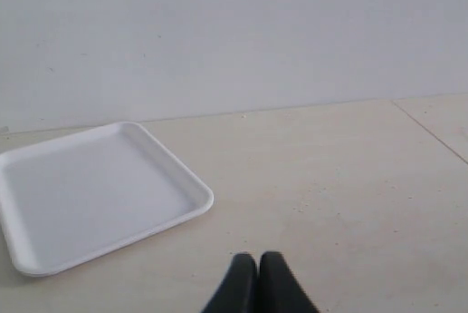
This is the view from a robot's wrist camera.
How far is the tray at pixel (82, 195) displaced sideways from the gripper fingers in inches? Roughly is fine. Don't use digits. eight inches to the left
gripper pushed 6 inches where it points... still short of the tray? Yes or no? yes
